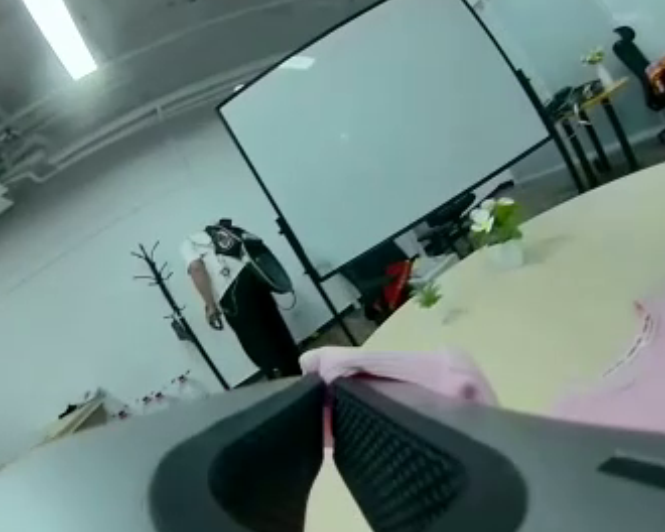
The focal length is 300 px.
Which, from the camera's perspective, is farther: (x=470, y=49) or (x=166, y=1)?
(x=166, y=1)

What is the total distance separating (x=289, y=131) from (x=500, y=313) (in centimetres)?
103.3

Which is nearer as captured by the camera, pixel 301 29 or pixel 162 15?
pixel 162 15

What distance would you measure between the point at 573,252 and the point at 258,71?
10.341 feet

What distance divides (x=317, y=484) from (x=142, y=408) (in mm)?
2949

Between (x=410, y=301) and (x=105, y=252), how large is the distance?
305.7cm

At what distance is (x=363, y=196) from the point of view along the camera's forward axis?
1202 mm

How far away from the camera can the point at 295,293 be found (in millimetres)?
3155

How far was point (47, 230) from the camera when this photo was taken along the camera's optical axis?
2427 millimetres

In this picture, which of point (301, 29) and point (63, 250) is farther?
point (301, 29)

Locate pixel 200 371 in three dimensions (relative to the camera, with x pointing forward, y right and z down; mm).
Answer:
(2774, -1263, 1051)

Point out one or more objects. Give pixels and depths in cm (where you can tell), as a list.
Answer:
- pink cuff (379,369)
- whiteboard (379,142): 114.6 cm

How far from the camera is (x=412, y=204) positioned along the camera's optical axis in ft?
3.918

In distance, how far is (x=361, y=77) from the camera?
1.088 metres

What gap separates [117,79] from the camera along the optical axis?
2417 millimetres

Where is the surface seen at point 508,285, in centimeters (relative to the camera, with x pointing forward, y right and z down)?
(55.7, 34.5, 4.4)

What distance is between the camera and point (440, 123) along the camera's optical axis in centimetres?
111.0

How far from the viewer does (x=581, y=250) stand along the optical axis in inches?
18.73
